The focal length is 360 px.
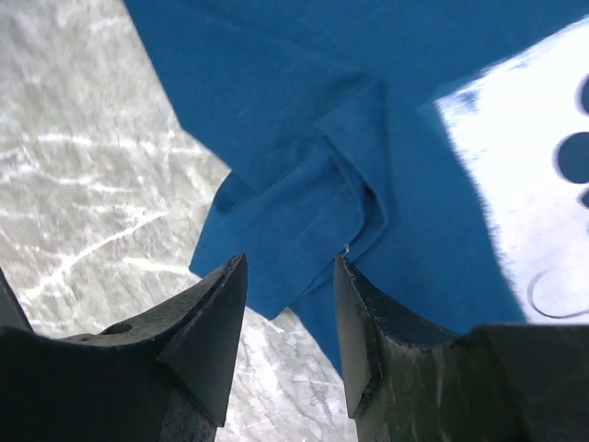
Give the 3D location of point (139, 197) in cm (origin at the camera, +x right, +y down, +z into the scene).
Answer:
(-10.6, -1.4, 23.6)

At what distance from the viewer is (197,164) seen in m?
0.223

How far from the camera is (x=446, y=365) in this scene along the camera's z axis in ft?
0.134

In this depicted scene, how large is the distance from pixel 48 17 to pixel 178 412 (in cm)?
25.3

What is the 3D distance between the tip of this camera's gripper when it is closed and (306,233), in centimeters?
5.3

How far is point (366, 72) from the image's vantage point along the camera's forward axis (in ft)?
0.627

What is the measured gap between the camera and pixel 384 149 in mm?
196

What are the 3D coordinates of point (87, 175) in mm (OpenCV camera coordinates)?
(-142, -29, 239)

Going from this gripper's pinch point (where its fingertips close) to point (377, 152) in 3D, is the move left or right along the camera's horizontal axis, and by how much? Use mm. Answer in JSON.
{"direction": "right", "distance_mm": 45}

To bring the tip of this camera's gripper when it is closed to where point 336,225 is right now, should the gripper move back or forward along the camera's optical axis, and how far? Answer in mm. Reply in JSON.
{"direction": "forward", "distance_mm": 50}

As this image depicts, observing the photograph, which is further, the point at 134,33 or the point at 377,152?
the point at 134,33

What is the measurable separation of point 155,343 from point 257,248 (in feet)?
0.464

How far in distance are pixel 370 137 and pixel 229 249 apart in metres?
0.099

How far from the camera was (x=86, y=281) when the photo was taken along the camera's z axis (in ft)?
0.849

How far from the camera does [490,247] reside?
0.662ft

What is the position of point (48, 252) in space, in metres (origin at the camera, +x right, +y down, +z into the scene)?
(-0.183, 0.024, 0.259)

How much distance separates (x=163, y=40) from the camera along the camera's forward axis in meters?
0.205

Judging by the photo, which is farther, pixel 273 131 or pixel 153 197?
pixel 153 197

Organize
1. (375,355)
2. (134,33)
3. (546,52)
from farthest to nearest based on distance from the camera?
1. (134,33)
2. (546,52)
3. (375,355)

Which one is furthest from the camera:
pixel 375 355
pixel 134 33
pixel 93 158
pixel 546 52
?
pixel 93 158

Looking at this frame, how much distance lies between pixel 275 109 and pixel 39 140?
0.165 meters

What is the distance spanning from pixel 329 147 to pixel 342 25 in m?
0.066

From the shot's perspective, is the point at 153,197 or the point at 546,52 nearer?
the point at 546,52

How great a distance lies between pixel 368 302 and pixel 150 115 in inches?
7.43

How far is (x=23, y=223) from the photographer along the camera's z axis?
257 mm

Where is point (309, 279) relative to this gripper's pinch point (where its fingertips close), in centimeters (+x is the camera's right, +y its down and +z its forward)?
(1.0, 1.6, 6.1)

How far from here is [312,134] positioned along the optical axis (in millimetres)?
190
